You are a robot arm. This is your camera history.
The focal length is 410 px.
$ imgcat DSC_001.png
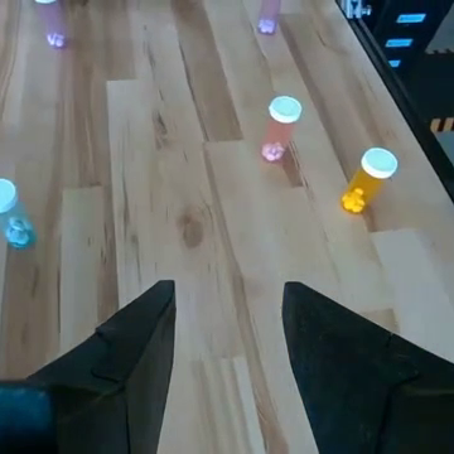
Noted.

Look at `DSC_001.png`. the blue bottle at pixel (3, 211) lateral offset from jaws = 0.15 m to the left
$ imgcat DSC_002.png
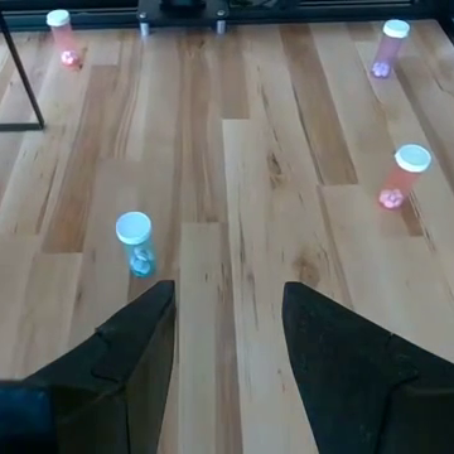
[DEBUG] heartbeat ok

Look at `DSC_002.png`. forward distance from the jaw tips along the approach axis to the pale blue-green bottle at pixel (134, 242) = 0.19 m
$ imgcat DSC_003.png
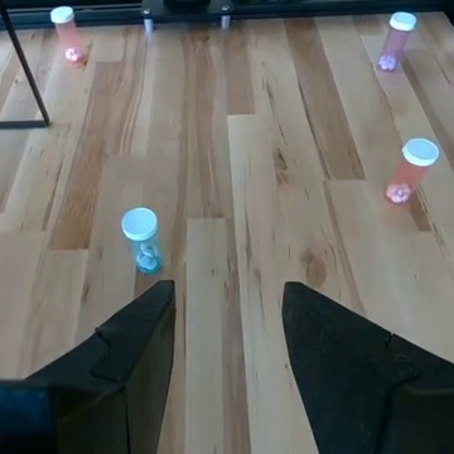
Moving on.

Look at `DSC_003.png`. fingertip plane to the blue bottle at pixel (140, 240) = 0.19 m
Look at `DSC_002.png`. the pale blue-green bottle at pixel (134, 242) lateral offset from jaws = 0.06 m to the left
